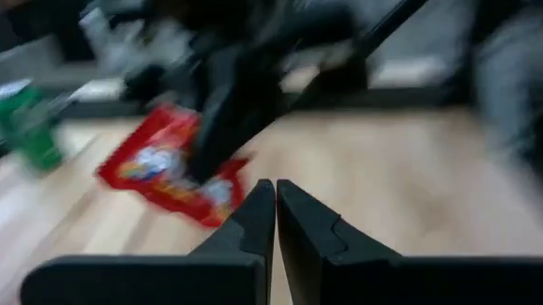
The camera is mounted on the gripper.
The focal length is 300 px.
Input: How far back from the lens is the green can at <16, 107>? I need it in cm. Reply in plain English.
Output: Seen from the camera, the green can at <16, 107> lies at a depth of 39.2 cm.
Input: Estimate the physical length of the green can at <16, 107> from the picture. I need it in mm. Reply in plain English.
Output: Judging from the image, the green can at <16, 107> is about 128 mm long.
